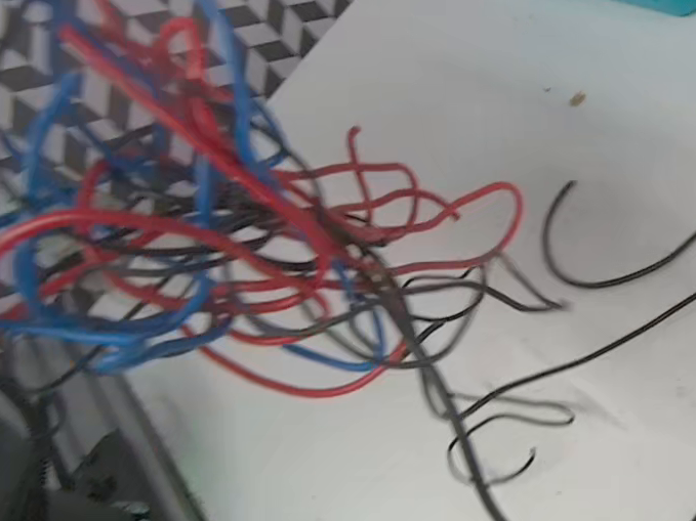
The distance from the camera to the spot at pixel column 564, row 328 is 365 millimeters.
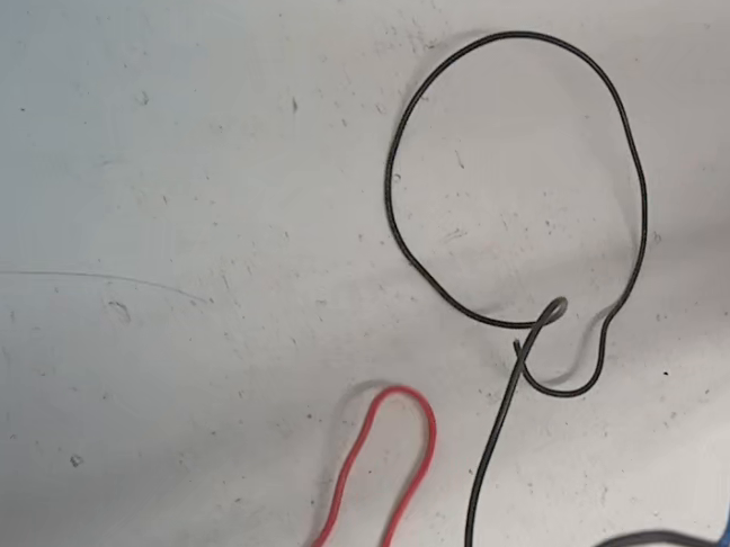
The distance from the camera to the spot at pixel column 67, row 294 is 299 millimeters.
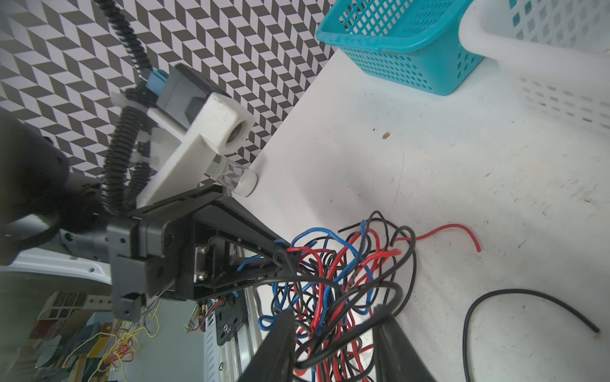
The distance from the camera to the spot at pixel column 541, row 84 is 184 millimeters.
